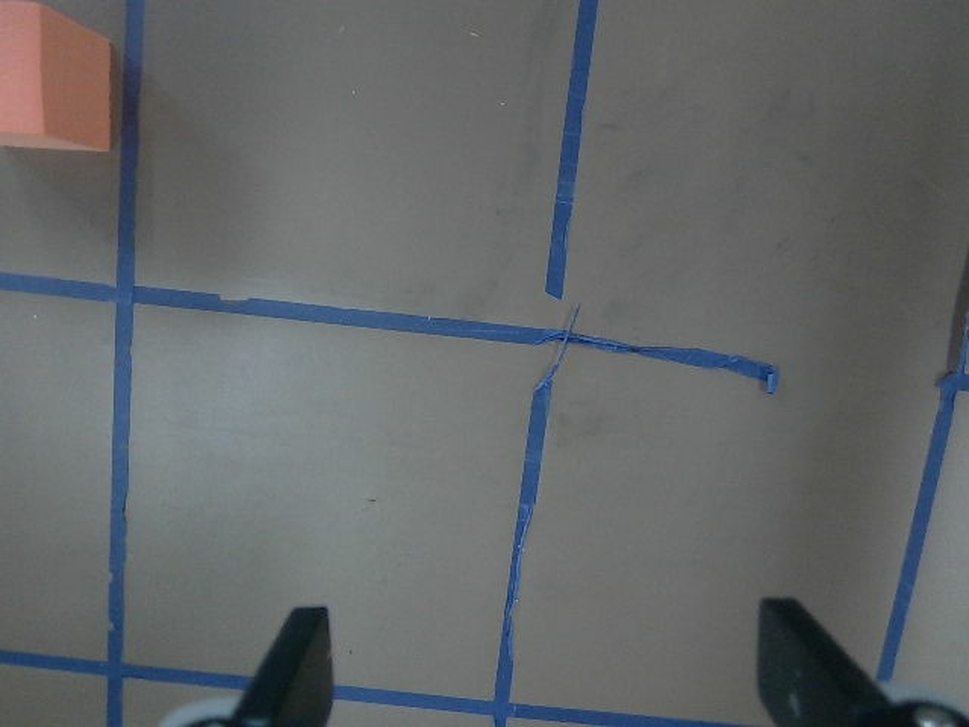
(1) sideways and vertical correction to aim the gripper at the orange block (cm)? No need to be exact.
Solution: left: 22 cm, then up: 19 cm
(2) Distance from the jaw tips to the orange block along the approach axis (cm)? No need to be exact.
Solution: 20 cm
